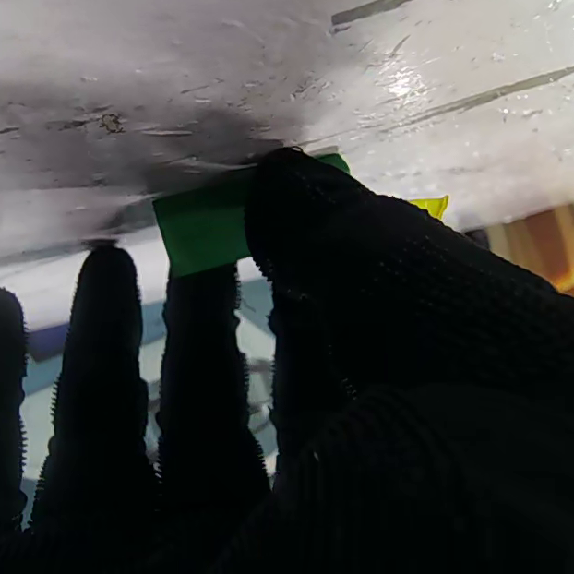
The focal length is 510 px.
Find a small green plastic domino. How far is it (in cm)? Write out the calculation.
Location: (200, 231)
Endpoints: (202, 187), (225, 263)
Apparent size = √((225 − 202)² + (263 − 187)²) = 79 px
Physical size ≈ 1.6 cm
Depth = focal length × physical size / apparent size = 510 × 1.6 / 79 = 10.3 cm
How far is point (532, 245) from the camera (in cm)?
123.5
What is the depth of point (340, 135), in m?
0.092
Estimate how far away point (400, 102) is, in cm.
8.4
